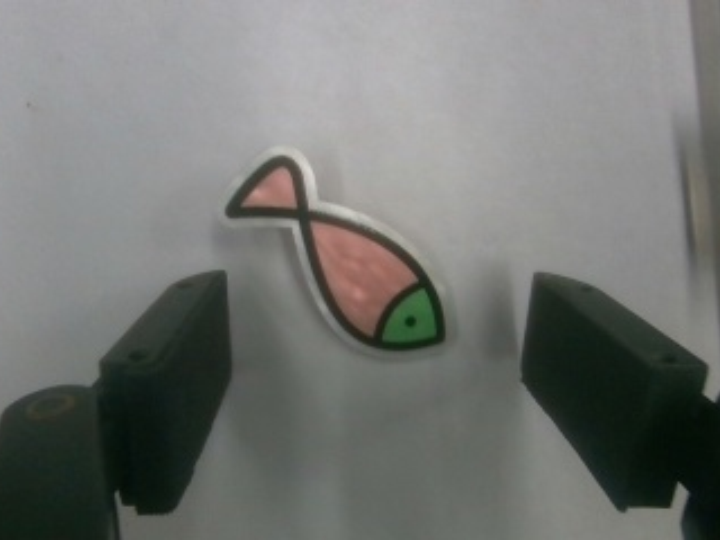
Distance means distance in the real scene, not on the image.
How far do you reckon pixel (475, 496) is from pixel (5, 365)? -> around 11.0cm
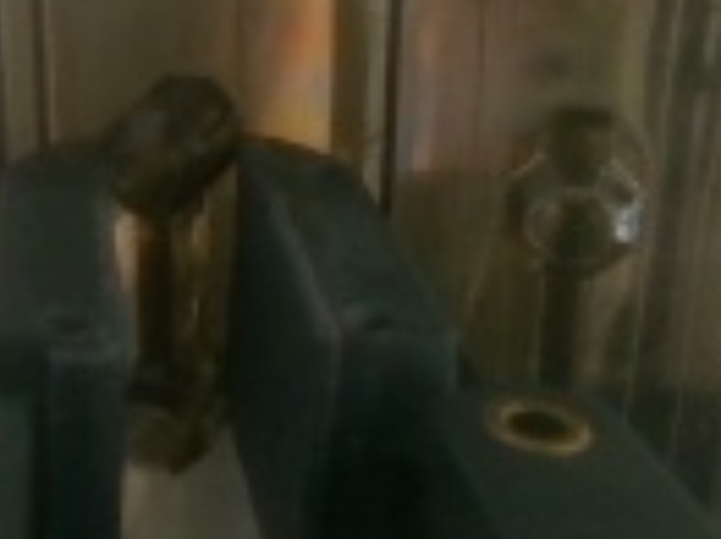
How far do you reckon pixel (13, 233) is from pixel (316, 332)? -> around 2.2cm
